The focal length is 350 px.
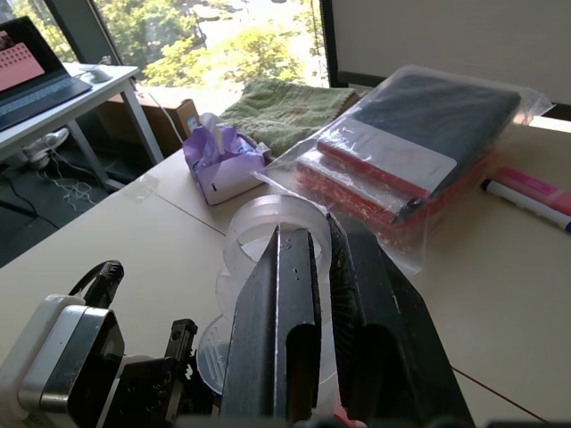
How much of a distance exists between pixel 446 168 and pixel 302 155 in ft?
0.558

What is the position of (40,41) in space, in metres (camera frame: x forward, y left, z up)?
(1.144, 0.769, 0.562)

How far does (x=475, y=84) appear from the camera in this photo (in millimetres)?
452

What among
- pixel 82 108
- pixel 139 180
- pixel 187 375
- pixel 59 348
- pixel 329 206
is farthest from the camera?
pixel 82 108

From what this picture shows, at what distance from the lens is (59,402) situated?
12.4cm

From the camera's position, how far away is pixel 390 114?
0.438m

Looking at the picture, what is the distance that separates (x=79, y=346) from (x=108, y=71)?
4.091 feet

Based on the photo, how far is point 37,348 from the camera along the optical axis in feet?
0.445

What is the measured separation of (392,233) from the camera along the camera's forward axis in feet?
1.177

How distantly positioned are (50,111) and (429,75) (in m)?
1.025

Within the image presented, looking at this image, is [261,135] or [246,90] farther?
[246,90]

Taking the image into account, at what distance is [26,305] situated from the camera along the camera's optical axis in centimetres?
42.3

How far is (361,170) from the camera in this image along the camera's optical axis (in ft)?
1.301

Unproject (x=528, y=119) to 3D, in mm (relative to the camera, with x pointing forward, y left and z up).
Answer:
(432, -306, 117)

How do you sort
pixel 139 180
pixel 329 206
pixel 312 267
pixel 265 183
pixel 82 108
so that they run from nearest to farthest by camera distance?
pixel 312 267, pixel 329 206, pixel 265 183, pixel 139 180, pixel 82 108

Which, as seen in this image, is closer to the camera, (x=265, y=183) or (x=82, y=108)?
(x=265, y=183)

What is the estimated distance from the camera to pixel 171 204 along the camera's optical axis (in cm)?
50.9

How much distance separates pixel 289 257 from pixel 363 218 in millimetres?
320

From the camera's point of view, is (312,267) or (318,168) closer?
(312,267)

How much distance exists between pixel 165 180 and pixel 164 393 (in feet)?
1.389

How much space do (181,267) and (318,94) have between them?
1.300ft

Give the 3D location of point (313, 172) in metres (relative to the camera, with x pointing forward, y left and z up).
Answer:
(0.433, -0.042, 0.052)

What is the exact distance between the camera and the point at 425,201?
35.1 cm
